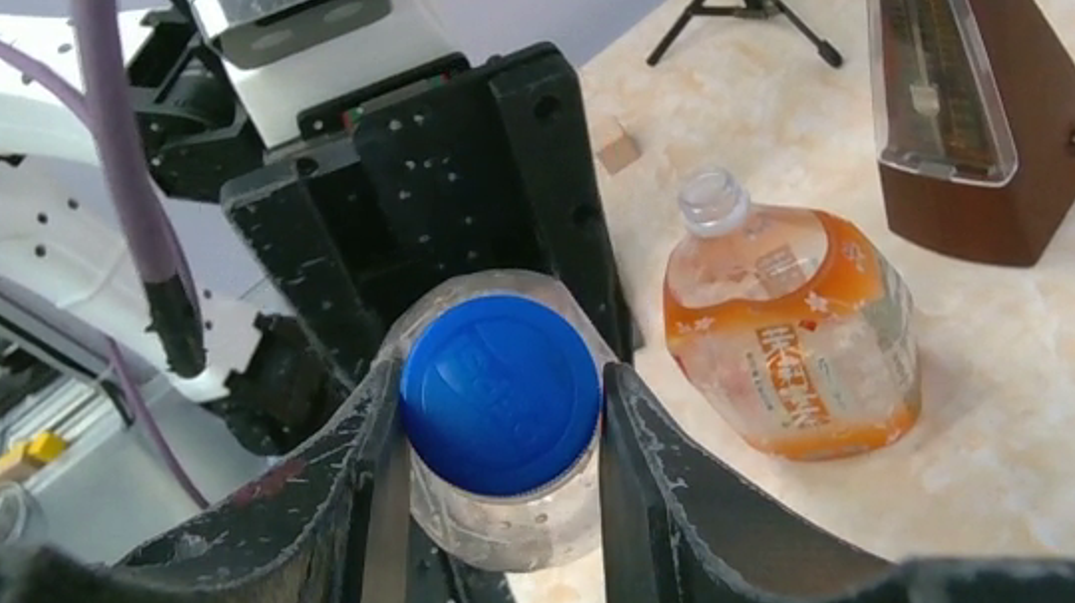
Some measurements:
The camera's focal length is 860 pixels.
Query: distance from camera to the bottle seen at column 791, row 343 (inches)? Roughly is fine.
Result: 16in.
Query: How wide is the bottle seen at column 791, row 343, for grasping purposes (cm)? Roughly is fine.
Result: 12cm.
